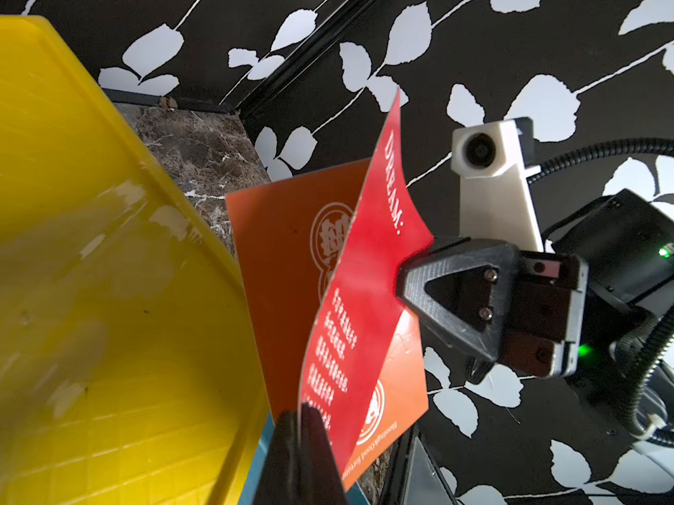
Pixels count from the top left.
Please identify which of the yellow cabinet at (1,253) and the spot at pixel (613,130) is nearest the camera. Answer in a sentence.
Measured from the camera, the closer of the yellow cabinet at (1,253) and the spot at pixel (613,130) is the yellow cabinet at (1,253).
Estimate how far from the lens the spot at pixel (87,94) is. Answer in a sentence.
From the viewpoint of this photo, the spot at pixel (87,94) is 140 mm away.
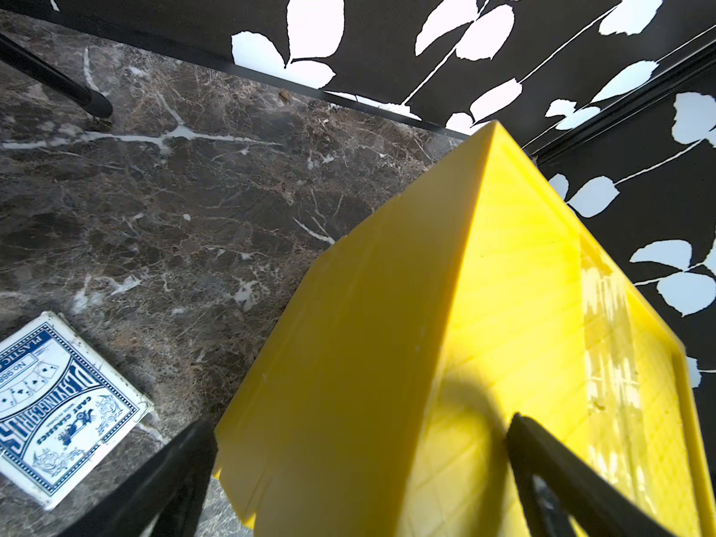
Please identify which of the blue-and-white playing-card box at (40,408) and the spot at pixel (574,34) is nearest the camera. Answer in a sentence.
Measured from the camera, the closer of the blue-and-white playing-card box at (40,408) and the spot at pixel (574,34) is the blue-and-white playing-card box at (40,408).
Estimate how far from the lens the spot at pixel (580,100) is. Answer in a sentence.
From the viewpoint of this photo, the spot at pixel (580,100) is 595 mm away.
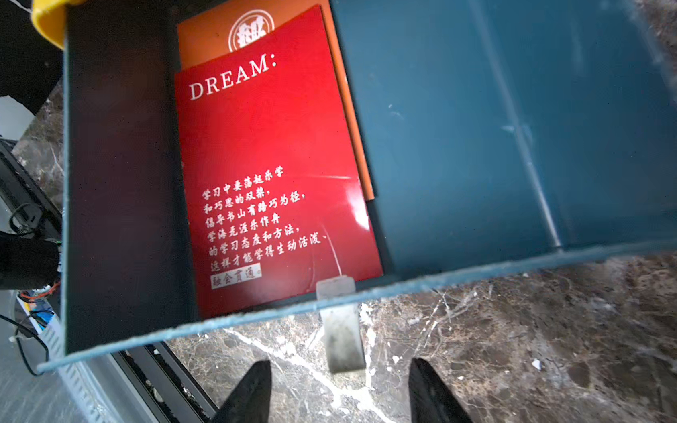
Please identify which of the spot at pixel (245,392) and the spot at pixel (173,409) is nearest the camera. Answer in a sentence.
Measured from the camera, the closer of the spot at pixel (245,392) and the spot at pixel (173,409) is the spot at pixel (245,392).
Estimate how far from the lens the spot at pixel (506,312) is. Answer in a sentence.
From the viewpoint of this photo, the spot at pixel (506,312) is 238 mm away.
